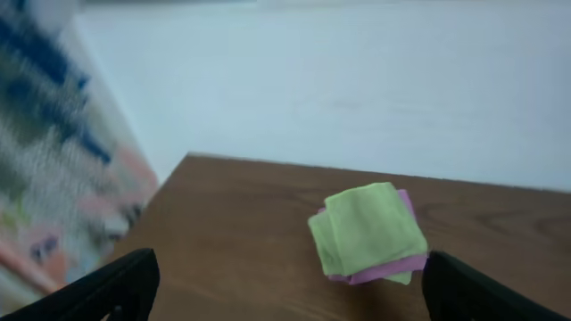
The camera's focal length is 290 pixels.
<question>How much distance separates the camera from the purple cloth at (411,263), in inches? Roughly is fine.</question>
<answer>17</answer>
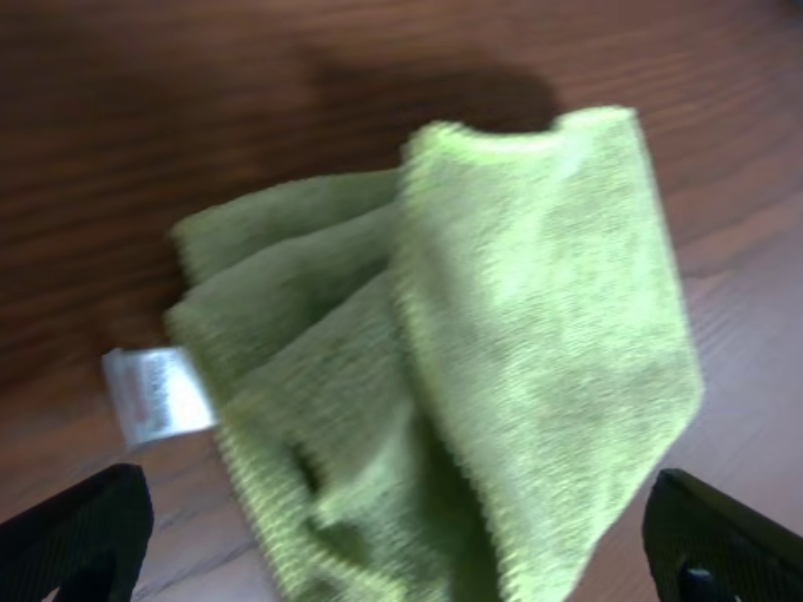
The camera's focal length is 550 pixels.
<question>How much distance separates the camera from the cloth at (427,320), in inches? Roughly is fine.</question>
<answer>5</answer>
